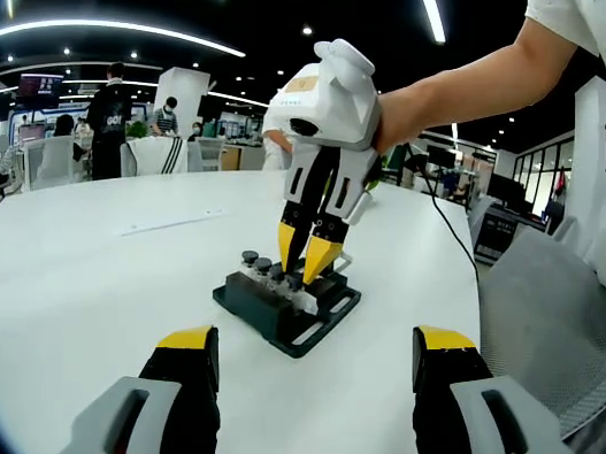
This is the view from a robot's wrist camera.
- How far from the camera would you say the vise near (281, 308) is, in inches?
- 8.7 in.
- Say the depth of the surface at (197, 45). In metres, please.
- 3.326 m.
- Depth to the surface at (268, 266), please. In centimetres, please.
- 25.8 cm.
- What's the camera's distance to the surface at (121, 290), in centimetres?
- 24.9 cm.
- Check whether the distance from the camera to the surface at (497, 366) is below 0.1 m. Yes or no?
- No.
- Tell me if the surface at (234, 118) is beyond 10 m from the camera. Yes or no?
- No.
